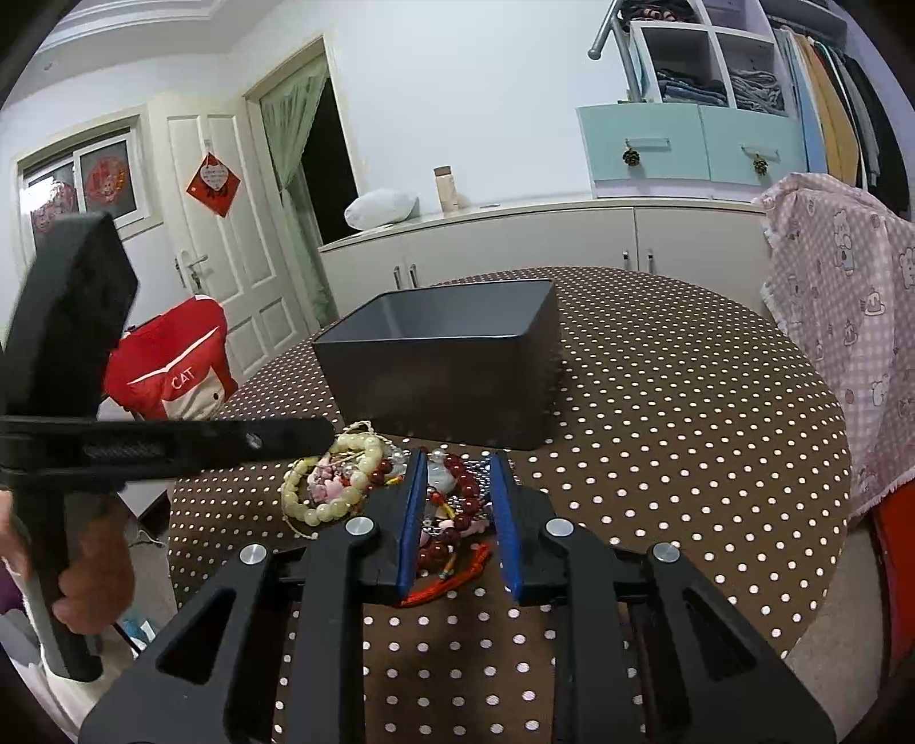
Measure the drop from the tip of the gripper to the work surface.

4.1 cm

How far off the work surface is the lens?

13.5 cm

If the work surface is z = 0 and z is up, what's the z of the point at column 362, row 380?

4.0 cm

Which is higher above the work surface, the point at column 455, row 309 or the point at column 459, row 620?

the point at column 455, row 309

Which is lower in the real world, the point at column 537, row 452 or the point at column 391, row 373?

the point at column 537, row 452

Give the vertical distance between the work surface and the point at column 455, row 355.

5.8 cm

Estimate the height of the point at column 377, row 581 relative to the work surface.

7.2 cm

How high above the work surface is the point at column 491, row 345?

6.4 cm

